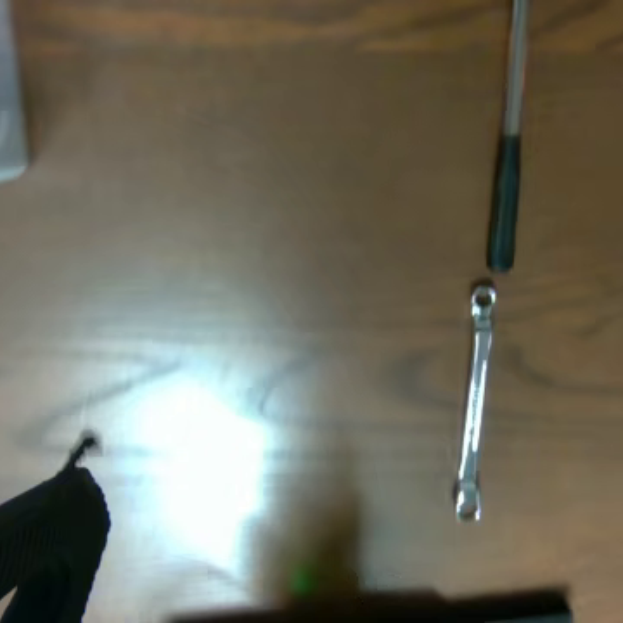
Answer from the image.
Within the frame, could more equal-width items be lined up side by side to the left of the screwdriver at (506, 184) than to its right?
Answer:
yes
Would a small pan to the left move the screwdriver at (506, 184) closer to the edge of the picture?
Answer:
yes
